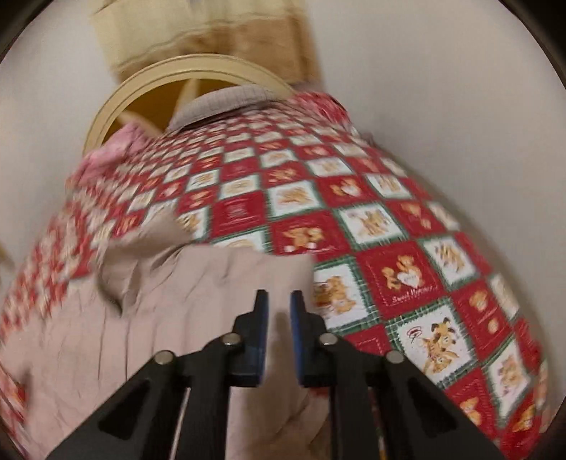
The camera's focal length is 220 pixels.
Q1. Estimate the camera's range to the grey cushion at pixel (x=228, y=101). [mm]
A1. 988 millimeters.

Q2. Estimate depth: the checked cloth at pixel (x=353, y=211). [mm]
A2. 320 millimeters.

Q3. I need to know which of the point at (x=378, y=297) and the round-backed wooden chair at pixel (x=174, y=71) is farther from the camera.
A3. The round-backed wooden chair at pixel (x=174, y=71).

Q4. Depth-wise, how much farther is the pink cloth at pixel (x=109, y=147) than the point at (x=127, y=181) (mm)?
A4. 270 millimeters.

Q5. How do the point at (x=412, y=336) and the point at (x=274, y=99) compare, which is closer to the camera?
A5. The point at (x=412, y=336).

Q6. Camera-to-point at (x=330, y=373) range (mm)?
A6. 60 millimeters.

